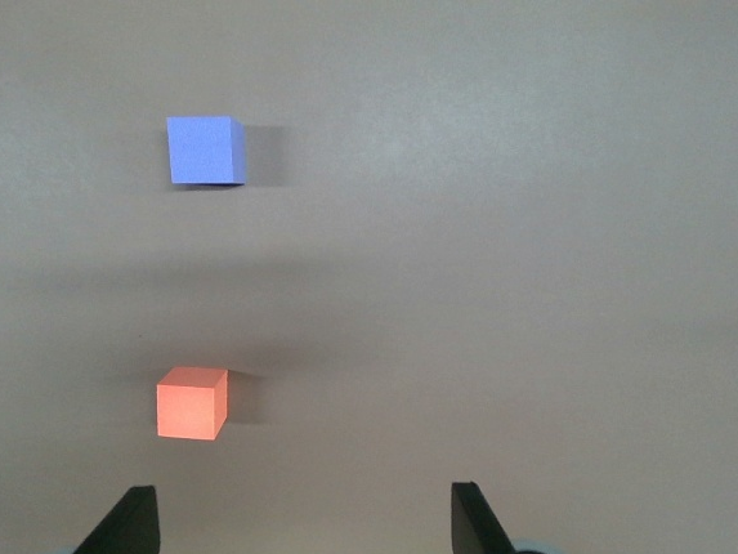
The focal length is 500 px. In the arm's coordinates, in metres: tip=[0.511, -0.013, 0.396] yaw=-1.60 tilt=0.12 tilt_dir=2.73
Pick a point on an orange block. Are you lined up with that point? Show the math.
Orange block: pixel (192, 405)
Where the gripper would land: (340, 284)
Gap right in the picture: about -0.157 m
Gap up in the picture: about -0.121 m
Picture right, in the arm's axes = (cos(yaw), sin(yaw)) = (cos(-1.60), sin(-1.60)) = (-0.029, -1.000)
Picture up, in the arm's axes = (-sin(yaw), cos(yaw)) = (1.000, -0.029)
Move = gap right * picture right + gap up * picture up = -0.157 * (-0.029, -1.000) + (-0.121) * (1.000, -0.029) = (-0.116, 0.161) m
Goal = tip + move = (0.511, -0.013) + (-0.116, 0.161) = (0.395, 0.148) m
Length of the move = sqrt((-0.116)^2 + 0.161^2) = 0.198 m
Lined up (within 0.02 m)? 0.198 >= 0.02, so no
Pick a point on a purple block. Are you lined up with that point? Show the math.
Purple block: pixel (204, 150)
Where the gripper would land: (340, 284)
Gap right in the picture: about -0.124 m
Gap up in the picture: about 0.138 m
Picture right, in the arm's axes = (cos(yaw), sin(yaw)) = (cos(-1.60), sin(-1.60)) = (-0.029, -1.000)
Picture up, in the arm's axes = (-sin(yaw), cos(yaw)) = (1.000, -0.029)
Move = gap right * picture right + gap up * picture up = -0.124 * (-0.029, -1.000) + 0.138 * (1.000, -0.029) = (0.142, 0.120) m
Goal = tip + move = (0.511, -0.013) + (0.142, 0.120) = (0.653, 0.107) m
Length of the move = sqrt(0.142^2 + 0.120^2) = 0.186 m
Lined up (within 0.02 m)? 0.186 >= 0.02, so no
